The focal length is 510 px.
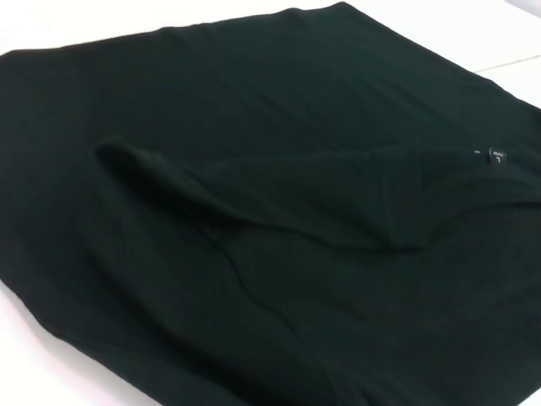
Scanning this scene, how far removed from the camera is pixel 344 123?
0.429 m

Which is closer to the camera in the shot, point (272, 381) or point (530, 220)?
point (272, 381)

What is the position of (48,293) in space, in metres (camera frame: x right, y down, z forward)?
(-0.105, 0.042, 0.252)

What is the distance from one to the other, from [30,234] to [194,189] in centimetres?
9.3

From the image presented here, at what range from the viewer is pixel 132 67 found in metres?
0.430

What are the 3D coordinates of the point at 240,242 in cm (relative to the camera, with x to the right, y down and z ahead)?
(-1.4, 2.1, 29.7)

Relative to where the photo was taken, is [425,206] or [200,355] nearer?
[200,355]

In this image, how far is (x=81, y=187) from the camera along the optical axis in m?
0.308

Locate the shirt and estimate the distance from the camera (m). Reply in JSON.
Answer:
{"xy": [254, 238], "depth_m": 0.301}

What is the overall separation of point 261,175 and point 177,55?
0.178 m

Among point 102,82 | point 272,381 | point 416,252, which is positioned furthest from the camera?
point 102,82

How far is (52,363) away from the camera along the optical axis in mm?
225

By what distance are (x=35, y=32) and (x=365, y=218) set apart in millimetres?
324

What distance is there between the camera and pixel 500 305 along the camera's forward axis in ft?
1.008

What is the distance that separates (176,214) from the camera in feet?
1.001

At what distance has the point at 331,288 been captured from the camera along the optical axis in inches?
11.32

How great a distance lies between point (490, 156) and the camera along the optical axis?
16.68 inches

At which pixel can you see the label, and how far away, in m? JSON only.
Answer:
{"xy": [498, 155], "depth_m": 0.428}

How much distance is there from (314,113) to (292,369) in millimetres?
246
